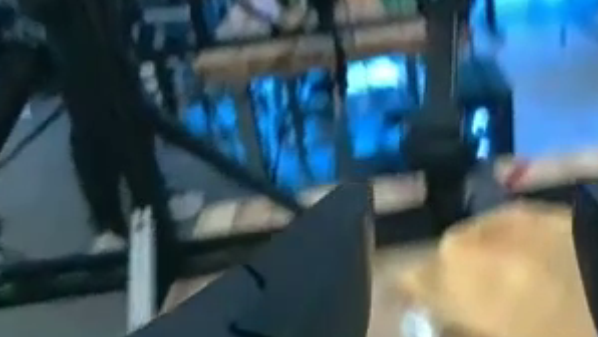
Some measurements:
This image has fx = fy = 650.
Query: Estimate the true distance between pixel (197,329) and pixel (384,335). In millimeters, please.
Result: ~668 millimeters
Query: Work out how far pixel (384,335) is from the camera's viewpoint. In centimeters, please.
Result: ~70.7 centimeters
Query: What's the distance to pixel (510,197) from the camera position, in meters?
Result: ~0.868 meters
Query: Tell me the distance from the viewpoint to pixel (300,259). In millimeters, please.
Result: ~79 millimeters
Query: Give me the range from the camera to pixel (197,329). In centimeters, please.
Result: ~6.6 centimeters
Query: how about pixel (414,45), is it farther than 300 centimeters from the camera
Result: no
